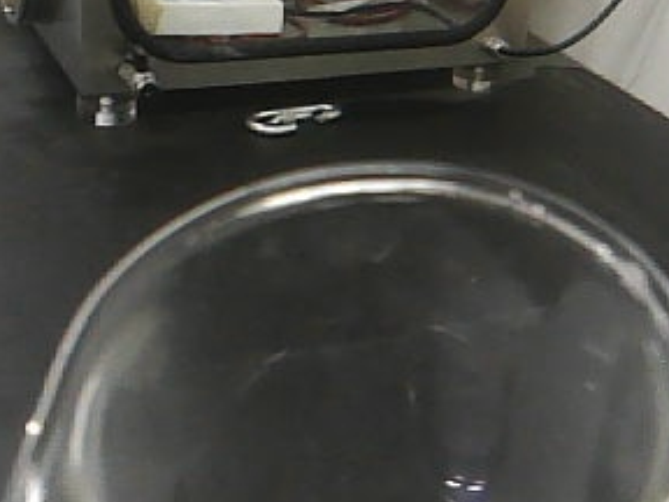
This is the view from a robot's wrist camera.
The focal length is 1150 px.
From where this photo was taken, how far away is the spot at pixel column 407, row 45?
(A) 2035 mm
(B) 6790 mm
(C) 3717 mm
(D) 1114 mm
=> (D)
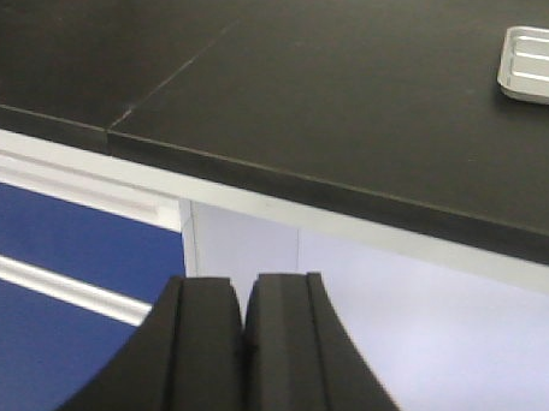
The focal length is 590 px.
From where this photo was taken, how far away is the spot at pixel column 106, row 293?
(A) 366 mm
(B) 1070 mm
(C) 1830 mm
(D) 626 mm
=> (D)
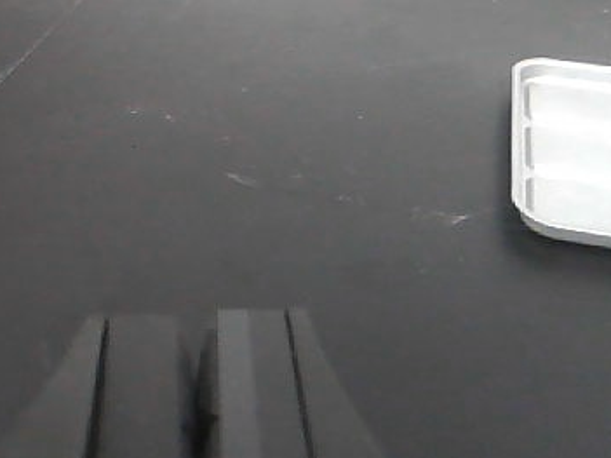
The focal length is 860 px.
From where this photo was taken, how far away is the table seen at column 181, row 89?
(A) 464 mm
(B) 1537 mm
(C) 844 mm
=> (A)
